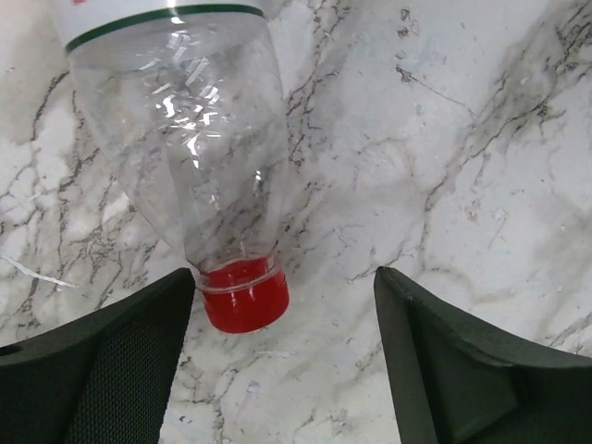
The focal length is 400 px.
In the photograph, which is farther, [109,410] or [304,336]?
[304,336]

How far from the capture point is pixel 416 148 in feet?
0.60

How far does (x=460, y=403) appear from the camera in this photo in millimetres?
75

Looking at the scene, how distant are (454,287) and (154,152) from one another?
0.16 meters

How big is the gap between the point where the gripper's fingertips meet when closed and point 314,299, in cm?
4.9

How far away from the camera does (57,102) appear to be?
158 mm

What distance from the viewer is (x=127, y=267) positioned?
0.18 metres

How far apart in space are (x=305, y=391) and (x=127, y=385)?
0.13m

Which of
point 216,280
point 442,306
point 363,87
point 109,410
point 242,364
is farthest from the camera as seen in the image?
point 242,364

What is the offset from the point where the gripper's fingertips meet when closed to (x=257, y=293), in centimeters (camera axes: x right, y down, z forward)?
(-0.9, 0.5, -0.6)

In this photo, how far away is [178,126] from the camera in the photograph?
117mm

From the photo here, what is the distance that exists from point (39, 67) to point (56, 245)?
0.234 feet

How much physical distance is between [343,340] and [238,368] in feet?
0.18

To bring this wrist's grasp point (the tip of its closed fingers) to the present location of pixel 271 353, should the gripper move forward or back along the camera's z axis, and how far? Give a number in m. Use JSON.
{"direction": "forward", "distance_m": 0.047}

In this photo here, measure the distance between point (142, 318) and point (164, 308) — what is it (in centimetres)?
1.6

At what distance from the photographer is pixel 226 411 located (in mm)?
200

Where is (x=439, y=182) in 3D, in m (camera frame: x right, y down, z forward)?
(0.068, -0.018, 0.188)

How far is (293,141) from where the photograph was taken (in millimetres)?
174

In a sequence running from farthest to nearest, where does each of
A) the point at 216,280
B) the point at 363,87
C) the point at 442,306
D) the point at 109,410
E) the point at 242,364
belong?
the point at 242,364 → the point at 363,87 → the point at 216,280 → the point at 442,306 → the point at 109,410

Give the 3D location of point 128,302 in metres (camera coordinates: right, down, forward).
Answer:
(-0.044, 0.021, 0.106)

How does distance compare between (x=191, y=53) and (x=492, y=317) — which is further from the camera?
(x=492, y=317)

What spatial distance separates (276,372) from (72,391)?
5.50 inches

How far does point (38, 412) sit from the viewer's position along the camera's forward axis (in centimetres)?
6.1

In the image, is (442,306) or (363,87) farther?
(363,87)

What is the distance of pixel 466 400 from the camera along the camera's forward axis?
7.2 cm

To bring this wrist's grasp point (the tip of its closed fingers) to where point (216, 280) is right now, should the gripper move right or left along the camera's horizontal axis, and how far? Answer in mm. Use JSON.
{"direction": "left", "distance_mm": 22}

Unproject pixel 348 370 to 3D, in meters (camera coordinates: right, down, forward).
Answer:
(0.027, 0.076, 0.204)
